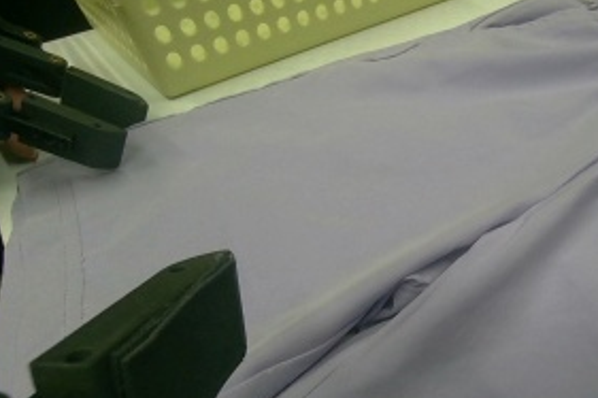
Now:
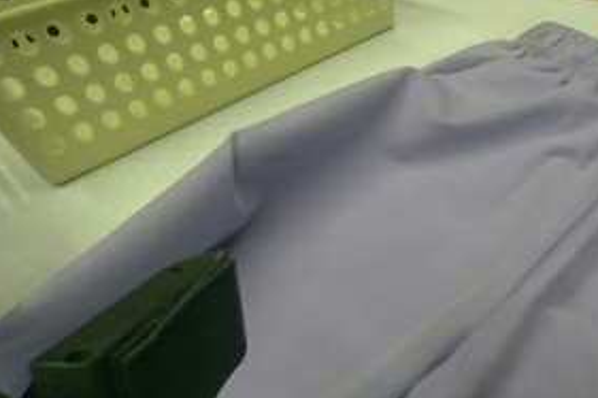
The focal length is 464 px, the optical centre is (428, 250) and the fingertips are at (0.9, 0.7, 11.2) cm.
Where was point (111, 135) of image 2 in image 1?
[219, 59]
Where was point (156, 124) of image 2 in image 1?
[255, 55]
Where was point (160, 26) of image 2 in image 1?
out of view
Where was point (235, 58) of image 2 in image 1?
[326, 3]
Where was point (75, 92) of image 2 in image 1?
[197, 16]
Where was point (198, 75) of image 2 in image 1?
[295, 14]
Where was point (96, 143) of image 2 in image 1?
[206, 65]
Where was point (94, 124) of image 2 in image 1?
[207, 47]
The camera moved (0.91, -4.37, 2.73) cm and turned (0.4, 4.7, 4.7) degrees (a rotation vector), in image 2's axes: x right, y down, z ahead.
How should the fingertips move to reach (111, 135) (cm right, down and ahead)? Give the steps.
Same point in image 1: (219, 59)
Lens distortion: small
Without the rotation = (219, 59) rotated by (-0.4, -4.7, -4.7) degrees = (156, 75)
Parallax in y = 75 − 135 = -60 px
Pixels from centre = 75 − 250 = -175 px
Depth = (focal length × move down − pixels from centre × move ahead) ÷ parallax = (464 × (-4.37) − (-175) × 2.73) ÷ (-60) = (-2027.68 − (-477.75)) ÷ (-60) = -1549.93 ÷ (-60) = 25.8 cm
Right of the camera ≈ -17.8 cm
Down from the camera ≈ -6.5 cm
Offset = (right, down, depth) − fingertips = (-17.8, -6.5, 25.8) − (0.9, 0.7, 11.2) = (-18.7, -7.2, 14.6) cm
Between the fingers? no
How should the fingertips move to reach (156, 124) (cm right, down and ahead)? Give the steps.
Same point in image 1: (255, 55)
Lens distortion: small
Without the rotation = (255, 55) rotated by (-0.4, -4.7, -4.7) degrees = (195, 69)
Parallax in y = 69 − 124 = -55 px
Pixels from centre = 69 − 250 = -181 px
Depth = (focal length × move down − pixels from centre × move ahead) ÷ parallax = (464 × (-4.37) − (-181) × 2.73) ÷ (-55) = (-2027.68 − (-494.13)) ÷ (-55) = -1533.55 ÷ (-55) = 27.9 cm
Right of the camera ≈ -16.5 cm
Down from the camera ≈ -7.7 cm
Offset = (right, down, depth) − fingertips = (-16.5, -7.7, 27.9) − (0.9, 0.7, 11.2) = (-17.4, -8.4, 16.7) cm
Between the fingers? no
